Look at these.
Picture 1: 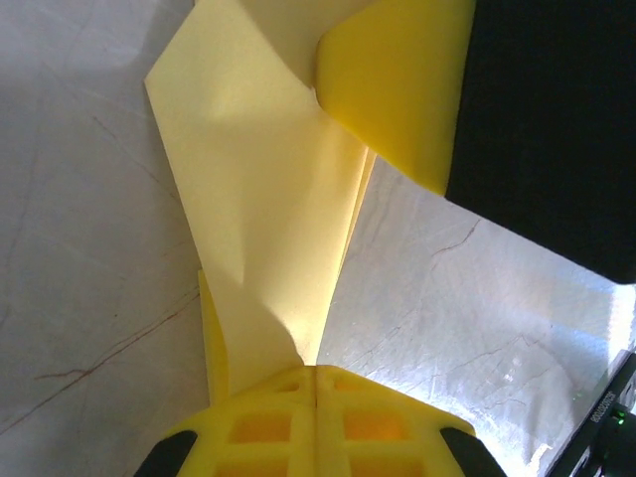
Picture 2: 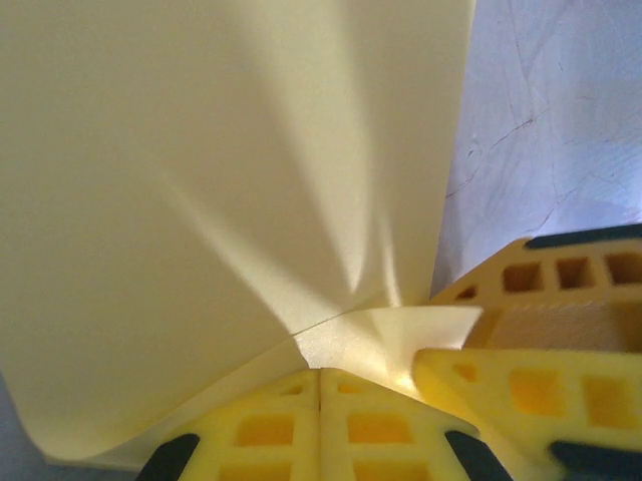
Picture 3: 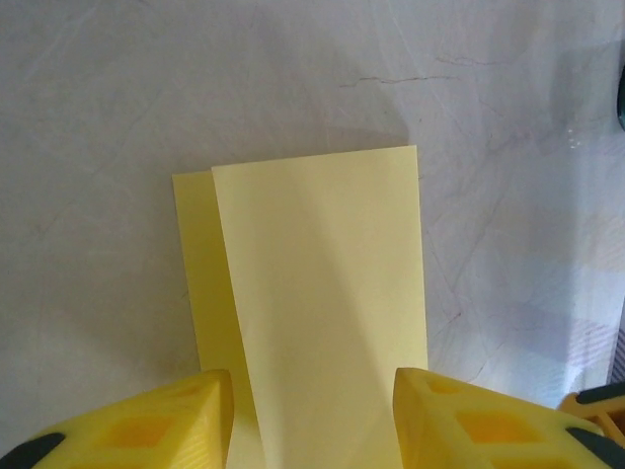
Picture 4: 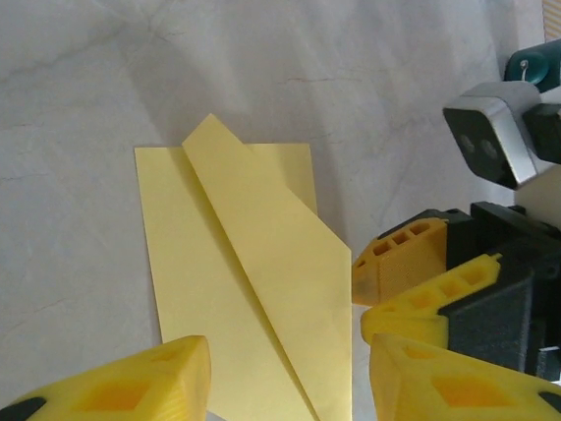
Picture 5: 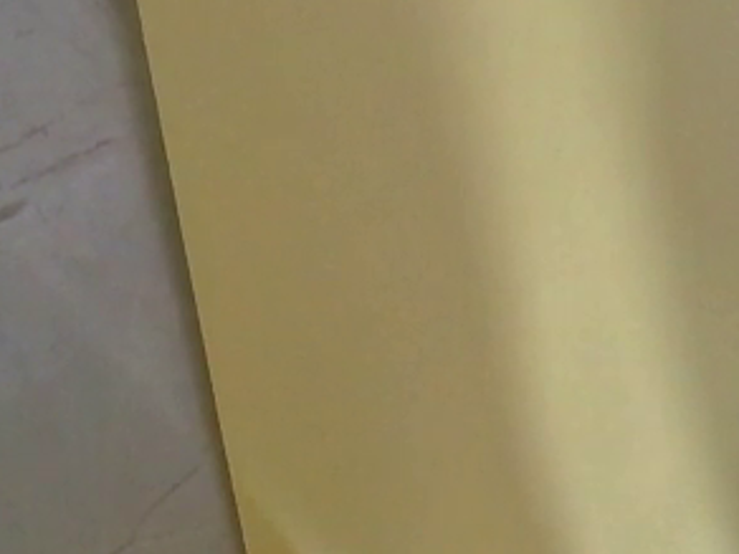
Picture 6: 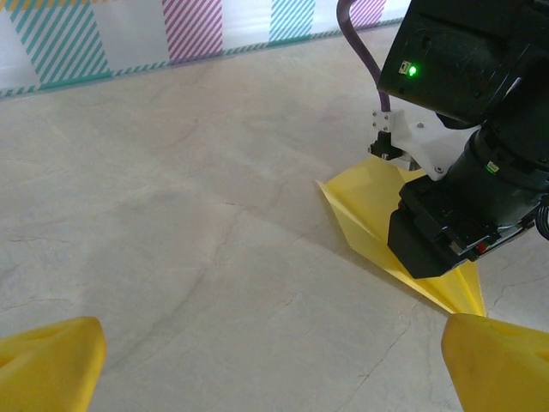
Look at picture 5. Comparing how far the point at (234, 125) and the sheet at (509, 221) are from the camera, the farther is the sheet at (509, 221).
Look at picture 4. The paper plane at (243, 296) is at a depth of 17.6 centimetres.
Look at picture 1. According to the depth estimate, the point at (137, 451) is 8.0 centimetres from the camera.
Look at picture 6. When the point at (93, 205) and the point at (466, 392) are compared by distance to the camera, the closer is the point at (466, 392).
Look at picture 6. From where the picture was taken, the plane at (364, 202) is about 34.7 centimetres away.
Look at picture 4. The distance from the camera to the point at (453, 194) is 33.1 centimetres.
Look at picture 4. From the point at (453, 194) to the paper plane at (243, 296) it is 23.4 centimetres.
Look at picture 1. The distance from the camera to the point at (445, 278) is 14.0 centimetres.
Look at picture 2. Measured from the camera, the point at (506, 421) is 7.9 centimetres away.
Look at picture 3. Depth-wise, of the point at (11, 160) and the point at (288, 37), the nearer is the point at (11, 160).
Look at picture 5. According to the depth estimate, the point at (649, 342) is 11.7 centimetres from the camera.
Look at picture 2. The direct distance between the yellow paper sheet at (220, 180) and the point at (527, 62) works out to 10.5 centimetres.
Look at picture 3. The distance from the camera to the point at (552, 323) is 31.9 centimetres.
